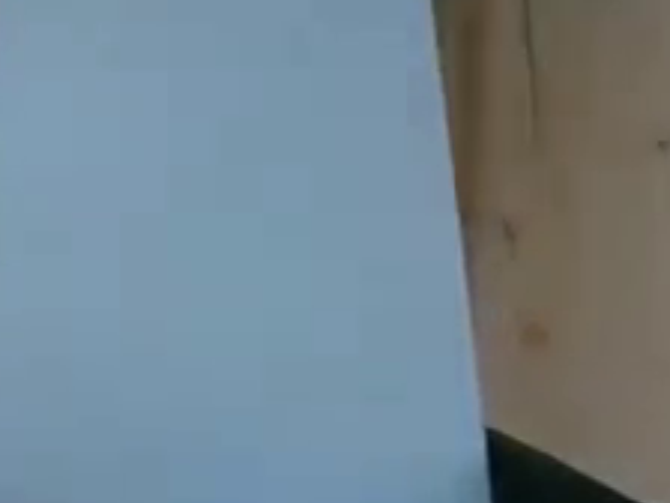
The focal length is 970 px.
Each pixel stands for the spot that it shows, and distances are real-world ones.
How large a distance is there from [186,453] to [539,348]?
0.078m

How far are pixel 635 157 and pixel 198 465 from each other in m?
0.106

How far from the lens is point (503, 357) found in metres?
0.150

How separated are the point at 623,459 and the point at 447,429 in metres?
0.063

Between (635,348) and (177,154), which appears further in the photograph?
(635,348)

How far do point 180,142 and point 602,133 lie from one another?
92mm

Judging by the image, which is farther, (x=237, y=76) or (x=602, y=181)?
(x=602, y=181)

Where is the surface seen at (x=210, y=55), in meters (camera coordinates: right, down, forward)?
(-0.013, -0.020, 0.102)

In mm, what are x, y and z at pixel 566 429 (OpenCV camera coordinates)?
(32, 25, 147)

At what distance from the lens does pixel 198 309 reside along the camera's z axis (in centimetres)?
9.1

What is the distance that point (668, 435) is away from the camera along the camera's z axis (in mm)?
149

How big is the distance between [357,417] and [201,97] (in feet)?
0.117

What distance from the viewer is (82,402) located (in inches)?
3.35

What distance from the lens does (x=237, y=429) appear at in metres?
0.087

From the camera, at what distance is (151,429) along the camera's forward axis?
0.281ft

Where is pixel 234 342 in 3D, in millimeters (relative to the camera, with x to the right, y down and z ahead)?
(-9, 8, 91)

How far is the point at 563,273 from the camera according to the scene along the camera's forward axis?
15.7 centimetres

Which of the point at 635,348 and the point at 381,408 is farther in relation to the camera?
the point at 635,348

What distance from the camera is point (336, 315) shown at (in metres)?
0.094

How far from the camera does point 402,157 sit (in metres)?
0.102
